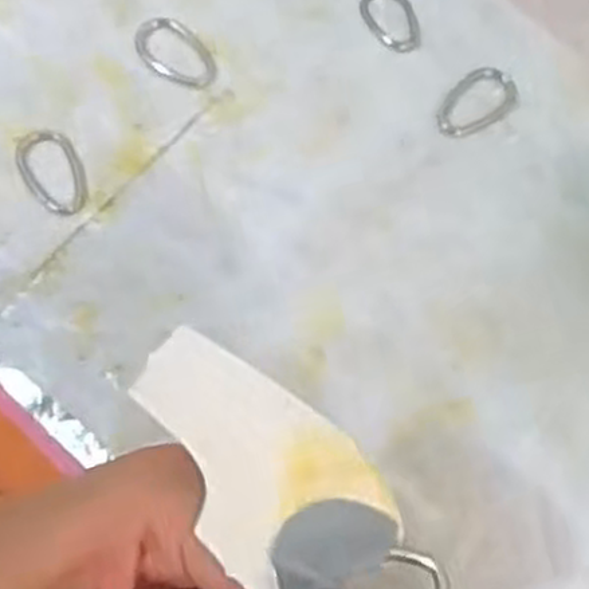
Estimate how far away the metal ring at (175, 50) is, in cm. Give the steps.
Endpoints: (140, 25), (213, 86)
Actual size ≈ 3.6 cm
Apparent size = √((213 − 140)² + (86 − 25)²) = 95 px
Focal length ≈ 1010 px
Distance = focal length × actual size ÷ apparent size = 1010 × 3.6 ÷ 95 = 38.3 cm
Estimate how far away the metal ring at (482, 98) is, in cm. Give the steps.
Endpoints: (440, 103), (518, 103)
Actual size ≈ 2.9 cm
Apparent size = 518 − 440 = 78 px
Distance = focal length × actual size ÷ apparent size = 1010 × 2.9 ÷ 78 = 37.6 cm
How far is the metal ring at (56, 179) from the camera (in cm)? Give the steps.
Endpoints: (32, 131), (74, 217)
Actual size ≈ 3.5 cm
Apparent size = √((74 − 32)² + (217 − 131)²) = 96 px
Distance = focal length × actual size ÷ apparent size = 1010 × 3.5 ÷ 96 = 36.8 cm
